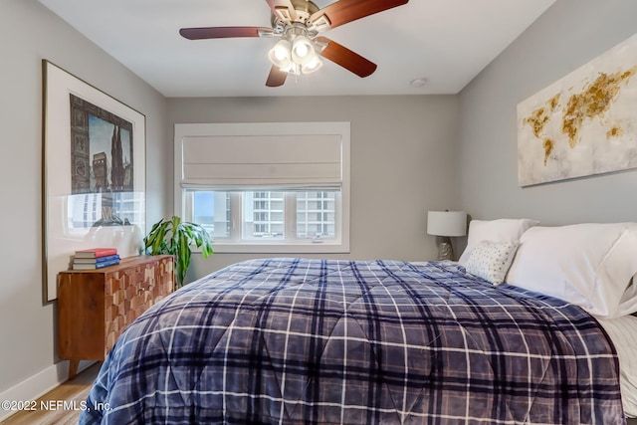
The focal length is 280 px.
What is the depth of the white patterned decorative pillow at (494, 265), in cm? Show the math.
Endpoints: (513, 241), (493, 285)
Physical size ≈ 27.2 cm
Size in the image = √((513 - 493)² + (285 - 241)²) = 48 px
Distance = focal length × physical size / size in the image = 280 × 27.2 / 48 = 158.7 cm
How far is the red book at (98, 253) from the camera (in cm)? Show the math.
Endpoints: (73, 255), (117, 250)
Physical size ≈ 30.9 cm
Size in the image = √((117 - 73)² + (255 - 250)²) = 44 px
Distance = focal length × physical size / size in the image = 280 × 30.9 / 44 = 196.6 cm
